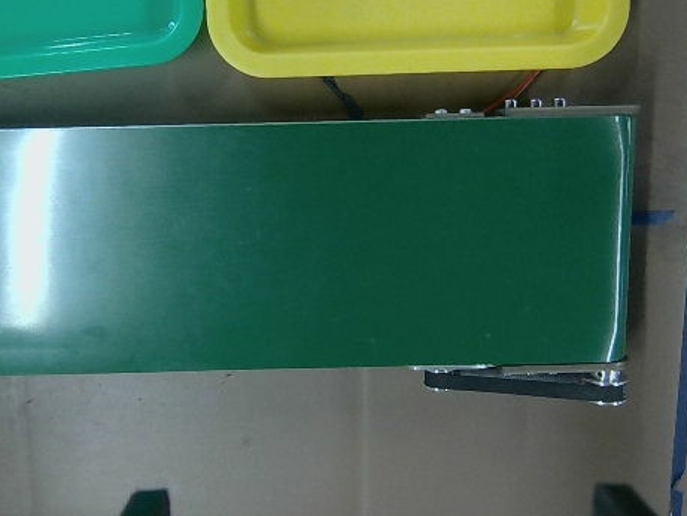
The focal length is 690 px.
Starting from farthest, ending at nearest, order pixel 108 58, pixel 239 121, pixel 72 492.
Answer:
pixel 72 492
pixel 239 121
pixel 108 58

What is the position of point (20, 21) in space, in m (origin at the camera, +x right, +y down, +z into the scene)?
(-0.214, -0.156, 0.449)

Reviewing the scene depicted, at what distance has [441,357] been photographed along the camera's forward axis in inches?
16.75

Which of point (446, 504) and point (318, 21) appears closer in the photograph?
point (318, 21)

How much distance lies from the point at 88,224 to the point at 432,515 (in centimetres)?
32.7

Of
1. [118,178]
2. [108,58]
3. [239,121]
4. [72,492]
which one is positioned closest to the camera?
[118,178]

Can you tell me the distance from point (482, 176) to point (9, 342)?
0.30 m

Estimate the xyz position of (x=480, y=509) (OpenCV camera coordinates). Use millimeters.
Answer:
(103, 189, 522)

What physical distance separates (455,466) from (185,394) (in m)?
0.21

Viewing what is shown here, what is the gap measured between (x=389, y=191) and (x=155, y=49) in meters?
0.17

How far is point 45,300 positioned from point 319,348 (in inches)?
6.62

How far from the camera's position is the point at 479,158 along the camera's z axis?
1.326ft

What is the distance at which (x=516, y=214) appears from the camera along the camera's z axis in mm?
410

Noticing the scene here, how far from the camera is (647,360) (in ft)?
1.65

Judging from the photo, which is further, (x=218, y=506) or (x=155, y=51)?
(x=218, y=506)

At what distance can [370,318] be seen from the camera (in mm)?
421

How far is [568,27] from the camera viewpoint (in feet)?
1.50

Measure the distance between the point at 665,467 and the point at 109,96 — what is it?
0.48 m

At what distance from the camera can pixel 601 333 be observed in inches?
16.69

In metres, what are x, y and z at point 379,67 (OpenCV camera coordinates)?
(0.023, -0.121, 0.437)

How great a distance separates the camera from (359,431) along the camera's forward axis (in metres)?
0.51

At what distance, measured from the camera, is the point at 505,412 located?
0.51 m
